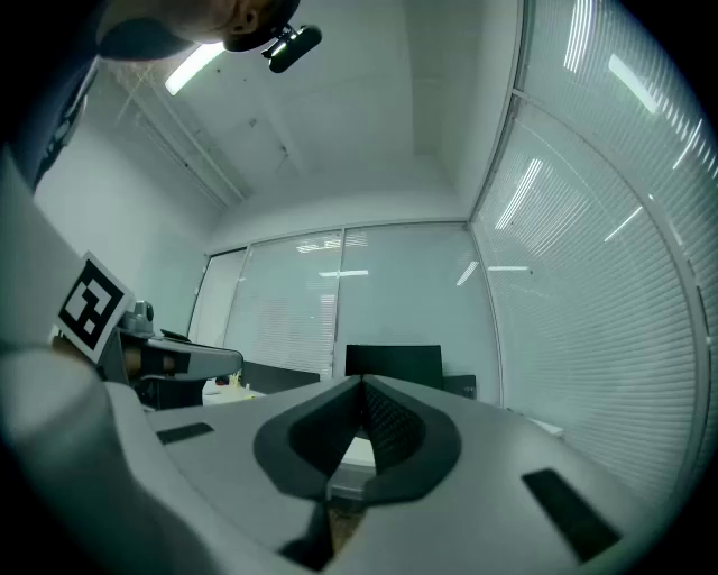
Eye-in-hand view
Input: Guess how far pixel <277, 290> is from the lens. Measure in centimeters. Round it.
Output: The depth is 160 cm.
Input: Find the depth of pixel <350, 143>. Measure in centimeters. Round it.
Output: That's 193 cm.
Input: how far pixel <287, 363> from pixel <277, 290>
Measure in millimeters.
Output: I get 715 mm.
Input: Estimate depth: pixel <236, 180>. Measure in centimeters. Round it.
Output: I'd estimate 230 cm.
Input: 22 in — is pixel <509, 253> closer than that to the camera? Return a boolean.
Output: false
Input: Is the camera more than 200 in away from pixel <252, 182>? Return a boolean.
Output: false
